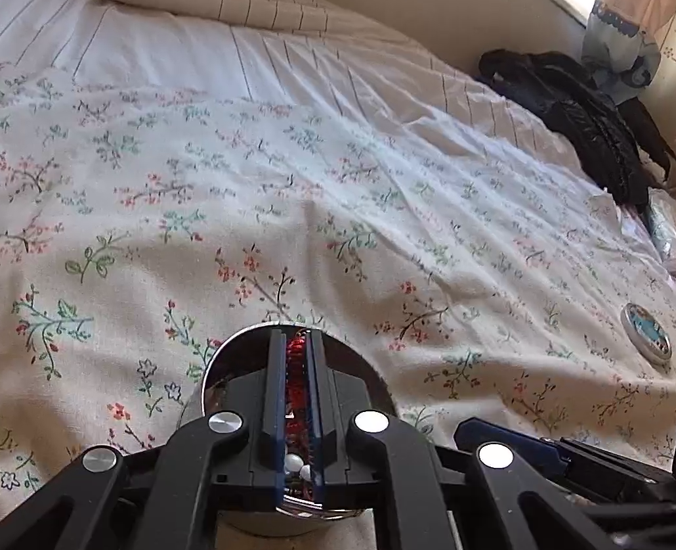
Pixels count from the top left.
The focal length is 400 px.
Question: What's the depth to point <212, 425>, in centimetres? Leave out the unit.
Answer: 7.6

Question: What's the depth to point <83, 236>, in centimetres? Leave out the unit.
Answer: 19.9

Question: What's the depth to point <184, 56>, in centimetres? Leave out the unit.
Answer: 49.5

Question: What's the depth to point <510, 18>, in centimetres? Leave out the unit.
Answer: 97.4

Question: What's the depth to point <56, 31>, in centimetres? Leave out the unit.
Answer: 39.3

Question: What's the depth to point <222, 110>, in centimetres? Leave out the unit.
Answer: 41.6

